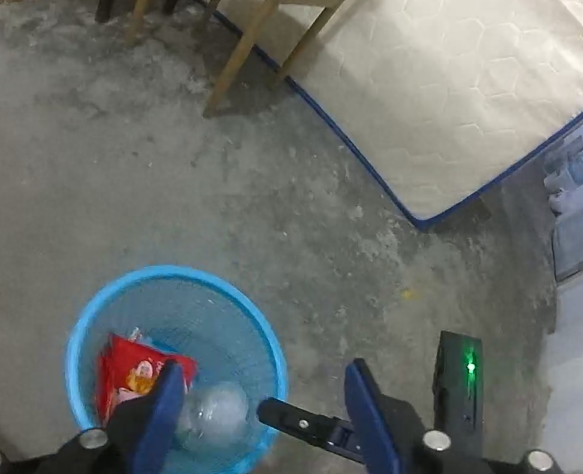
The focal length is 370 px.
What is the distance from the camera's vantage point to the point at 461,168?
3.270 feet

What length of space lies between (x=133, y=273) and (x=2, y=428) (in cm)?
32.7

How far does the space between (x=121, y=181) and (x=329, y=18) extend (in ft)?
2.33

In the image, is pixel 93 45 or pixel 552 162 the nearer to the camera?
pixel 93 45

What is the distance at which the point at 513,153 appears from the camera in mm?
893

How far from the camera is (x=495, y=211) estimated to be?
1749mm

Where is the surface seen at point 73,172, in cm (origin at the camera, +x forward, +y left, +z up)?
(62.1, 41.8, 13.8)

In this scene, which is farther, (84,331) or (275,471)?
(275,471)

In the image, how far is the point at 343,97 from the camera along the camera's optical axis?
1105 millimetres

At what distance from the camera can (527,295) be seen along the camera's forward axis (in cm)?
154.1

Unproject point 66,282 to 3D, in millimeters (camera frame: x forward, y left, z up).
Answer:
(520, 367, -67)

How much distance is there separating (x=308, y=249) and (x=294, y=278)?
93 mm

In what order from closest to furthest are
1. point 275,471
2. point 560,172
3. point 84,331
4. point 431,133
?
point 84,331 → point 275,471 → point 431,133 → point 560,172

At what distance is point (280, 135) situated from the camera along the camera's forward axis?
1010 mm

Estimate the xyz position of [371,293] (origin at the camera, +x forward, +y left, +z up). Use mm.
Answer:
(893, -198, -136)

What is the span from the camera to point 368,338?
81.4cm

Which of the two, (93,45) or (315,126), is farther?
(315,126)

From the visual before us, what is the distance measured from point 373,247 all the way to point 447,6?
2.394ft

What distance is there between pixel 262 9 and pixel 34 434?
85.4 centimetres

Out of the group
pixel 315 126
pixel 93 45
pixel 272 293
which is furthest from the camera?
pixel 315 126

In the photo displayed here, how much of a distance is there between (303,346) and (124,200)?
45.4cm

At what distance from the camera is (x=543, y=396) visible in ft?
4.12

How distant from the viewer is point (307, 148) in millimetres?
1045
